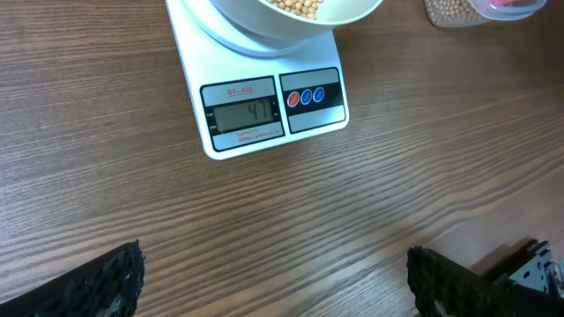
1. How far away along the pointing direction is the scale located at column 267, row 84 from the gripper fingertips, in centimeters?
18.5cm
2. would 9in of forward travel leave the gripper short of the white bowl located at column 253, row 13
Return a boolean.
False
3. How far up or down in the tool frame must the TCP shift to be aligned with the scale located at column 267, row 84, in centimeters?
Up 2.0cm
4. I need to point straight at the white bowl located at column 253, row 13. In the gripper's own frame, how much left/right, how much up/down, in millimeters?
Left 19mm, up 76mm
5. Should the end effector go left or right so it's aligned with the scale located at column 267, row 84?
Left
